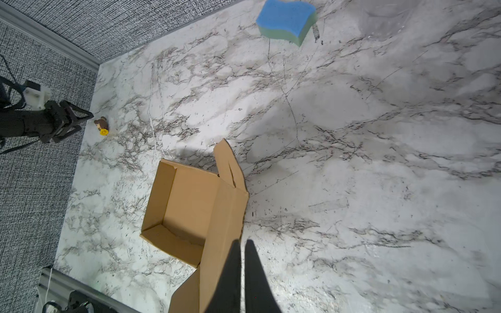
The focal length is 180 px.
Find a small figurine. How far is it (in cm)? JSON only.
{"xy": [101, 124], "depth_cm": 57.9}
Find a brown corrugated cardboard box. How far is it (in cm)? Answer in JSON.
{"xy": [197, 203], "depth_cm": 38.0}
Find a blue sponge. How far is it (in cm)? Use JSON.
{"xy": [286, 20], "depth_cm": 34.4}
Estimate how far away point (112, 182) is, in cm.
52.6
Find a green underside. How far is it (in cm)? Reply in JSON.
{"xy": [275, 34], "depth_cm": 36.8}
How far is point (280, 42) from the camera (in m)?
0.38
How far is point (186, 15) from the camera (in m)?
0.54
